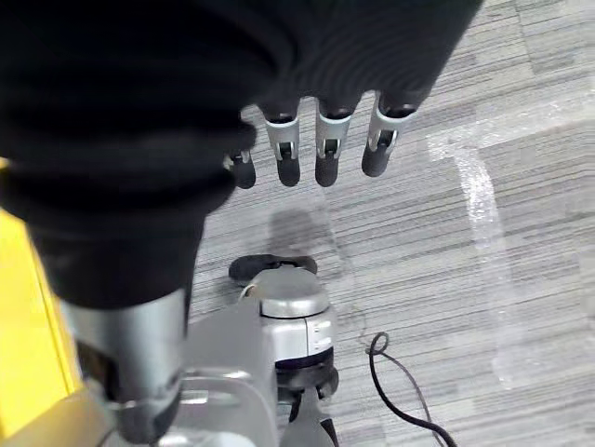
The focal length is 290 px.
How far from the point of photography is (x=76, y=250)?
0.169 ft

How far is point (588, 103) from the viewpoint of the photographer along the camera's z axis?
56.4 cm

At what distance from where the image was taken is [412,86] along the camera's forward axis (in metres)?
0.092

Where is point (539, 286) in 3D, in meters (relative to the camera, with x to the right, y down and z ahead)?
(0.513, 0.097, 0.591)

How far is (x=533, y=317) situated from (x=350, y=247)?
38.9 cm

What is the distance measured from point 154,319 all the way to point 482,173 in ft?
2.242

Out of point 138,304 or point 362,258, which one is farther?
point 362,258

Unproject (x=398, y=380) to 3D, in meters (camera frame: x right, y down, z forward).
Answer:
(0.240, 0.296, 0.617)

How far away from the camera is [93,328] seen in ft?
0.274

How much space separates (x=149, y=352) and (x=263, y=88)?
8.2 cm

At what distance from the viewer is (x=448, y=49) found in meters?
0.077

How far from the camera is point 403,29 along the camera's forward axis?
61 mm

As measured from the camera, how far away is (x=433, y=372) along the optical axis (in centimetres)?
60.9

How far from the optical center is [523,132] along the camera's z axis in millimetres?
581

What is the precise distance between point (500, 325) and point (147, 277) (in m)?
0.726

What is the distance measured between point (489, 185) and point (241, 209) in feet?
1.653

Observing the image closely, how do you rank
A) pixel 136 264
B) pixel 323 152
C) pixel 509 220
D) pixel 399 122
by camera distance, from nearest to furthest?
pixel 136 264 < pixel 399 122 < pixel 323 152 < pixel 509 220

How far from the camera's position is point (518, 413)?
59.7 cm

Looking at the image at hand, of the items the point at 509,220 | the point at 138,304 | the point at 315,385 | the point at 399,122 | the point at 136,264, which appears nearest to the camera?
the point at 136,264

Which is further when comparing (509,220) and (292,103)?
(509,220)

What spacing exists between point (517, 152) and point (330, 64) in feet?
2.287

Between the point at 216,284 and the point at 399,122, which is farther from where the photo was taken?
the point at 216,284

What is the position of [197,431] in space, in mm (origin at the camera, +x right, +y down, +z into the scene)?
(-36, 81, 124)
